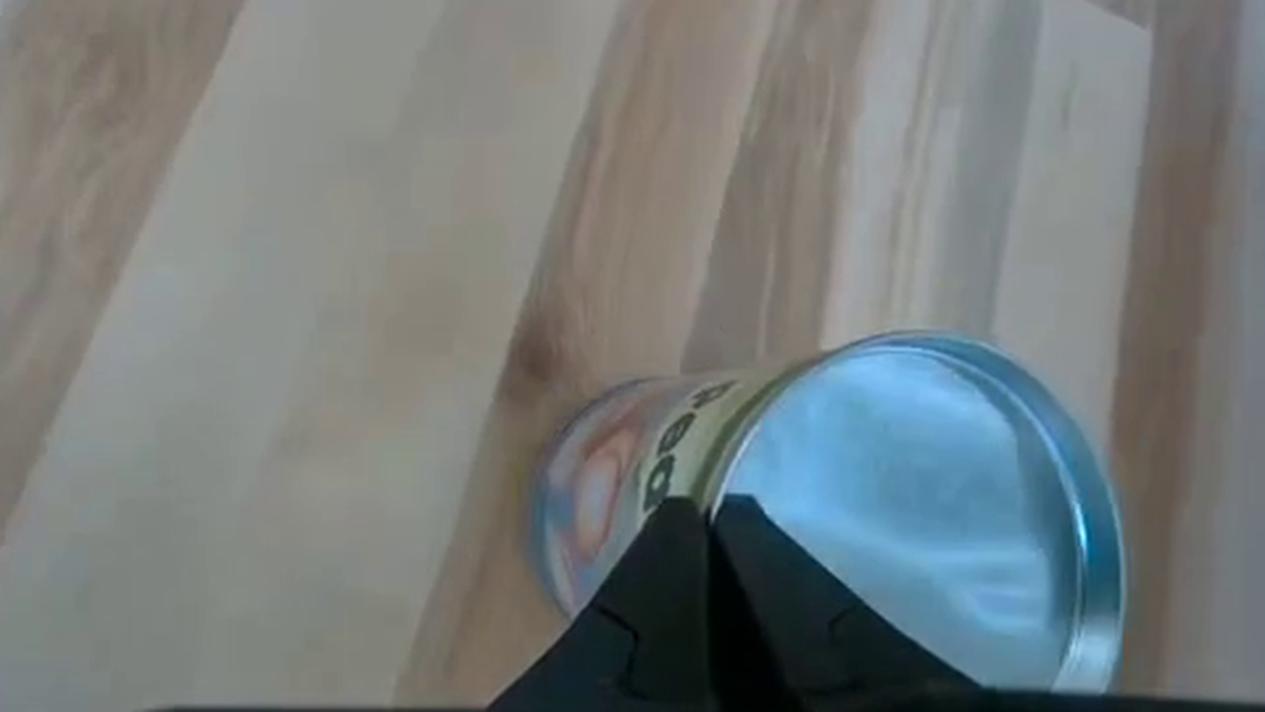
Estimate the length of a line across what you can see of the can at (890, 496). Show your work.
Real size ≈ 10.3 cm
Opposite edges: (553, 439), (1120, 535)
Apparent size = √((1120 − 553)² + (535 − 439)²) = 575 px
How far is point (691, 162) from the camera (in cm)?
20.6
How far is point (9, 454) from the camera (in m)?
0.161
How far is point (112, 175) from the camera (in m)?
0.174
